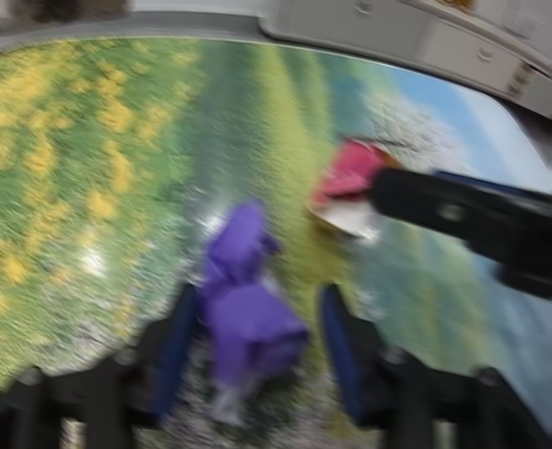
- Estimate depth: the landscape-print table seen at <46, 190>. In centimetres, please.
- around 14.4 centimetres
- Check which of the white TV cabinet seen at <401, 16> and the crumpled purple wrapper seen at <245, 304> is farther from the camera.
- the white TV cabinet
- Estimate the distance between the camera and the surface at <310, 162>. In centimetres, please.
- around 19.0 centimetres
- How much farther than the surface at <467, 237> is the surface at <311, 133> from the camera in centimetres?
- around 11.5 centimetres
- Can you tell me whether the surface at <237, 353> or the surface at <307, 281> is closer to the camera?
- the surface at <237, 353>
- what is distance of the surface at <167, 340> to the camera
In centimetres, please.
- around 8.4 centimetres
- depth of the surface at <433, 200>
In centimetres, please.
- around 10.2 centimetres
